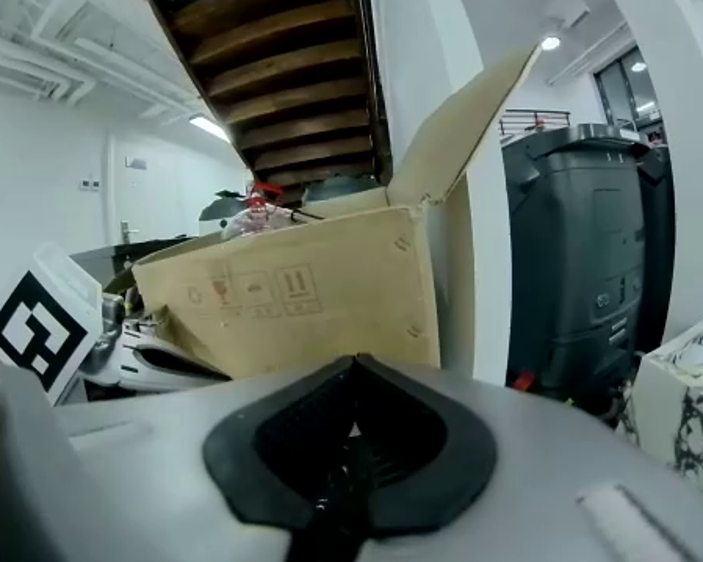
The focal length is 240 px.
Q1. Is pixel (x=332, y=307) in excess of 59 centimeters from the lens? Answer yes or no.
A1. No

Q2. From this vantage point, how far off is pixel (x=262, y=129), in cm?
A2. 170.3 centimeters

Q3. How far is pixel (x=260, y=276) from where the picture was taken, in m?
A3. 0.302 meters

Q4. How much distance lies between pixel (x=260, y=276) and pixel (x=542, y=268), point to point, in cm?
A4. 72.5 centimeters

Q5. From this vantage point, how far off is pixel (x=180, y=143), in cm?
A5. 236.1 centimeters

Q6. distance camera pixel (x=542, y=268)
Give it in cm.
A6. 57.6 centimeters

